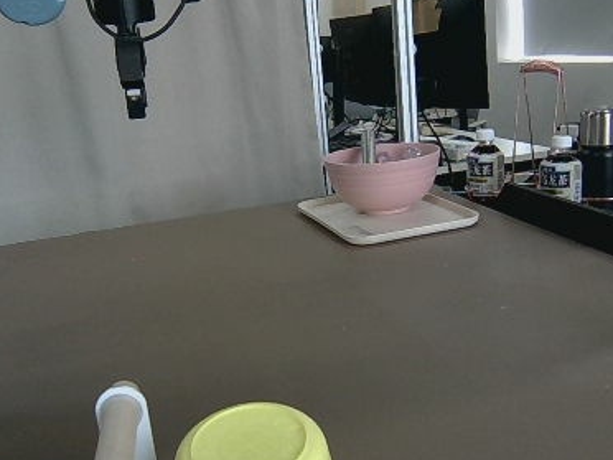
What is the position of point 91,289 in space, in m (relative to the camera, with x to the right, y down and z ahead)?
(-0.295, 0.082, 1.044)

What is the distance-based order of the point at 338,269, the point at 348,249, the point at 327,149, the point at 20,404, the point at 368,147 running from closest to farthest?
the point at 20,404 < the point at 338,269 < the point at 348,249 < the point at 368,147 < the point at 327,149

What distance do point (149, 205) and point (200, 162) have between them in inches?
6.81

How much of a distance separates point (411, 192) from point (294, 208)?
0.25 metres

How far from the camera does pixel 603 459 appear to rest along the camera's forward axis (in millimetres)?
534

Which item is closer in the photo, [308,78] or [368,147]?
[368,147]

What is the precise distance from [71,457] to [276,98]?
1500 mm

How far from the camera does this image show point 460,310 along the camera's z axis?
834 mm

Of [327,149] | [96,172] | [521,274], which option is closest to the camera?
[521,274]

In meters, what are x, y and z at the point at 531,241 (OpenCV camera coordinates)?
(0.312, 0.016, 1.059)

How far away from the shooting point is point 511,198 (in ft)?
3.96

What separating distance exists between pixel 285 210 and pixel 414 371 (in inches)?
28.60

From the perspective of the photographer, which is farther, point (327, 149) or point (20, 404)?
point (327, 149)

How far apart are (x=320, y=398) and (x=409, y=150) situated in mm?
770

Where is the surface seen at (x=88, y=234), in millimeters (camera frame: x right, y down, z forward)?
(-390, 9, 1363)

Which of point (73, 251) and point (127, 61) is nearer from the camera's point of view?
point (127, 61)

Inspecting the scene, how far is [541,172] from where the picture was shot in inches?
47.50

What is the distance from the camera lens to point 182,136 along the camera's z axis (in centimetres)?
197.3

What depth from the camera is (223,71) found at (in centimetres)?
197.0

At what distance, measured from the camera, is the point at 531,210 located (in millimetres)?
1148

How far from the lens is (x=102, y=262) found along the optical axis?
3.838ft

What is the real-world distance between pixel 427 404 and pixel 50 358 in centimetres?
42.1

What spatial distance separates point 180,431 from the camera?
636 millimetres
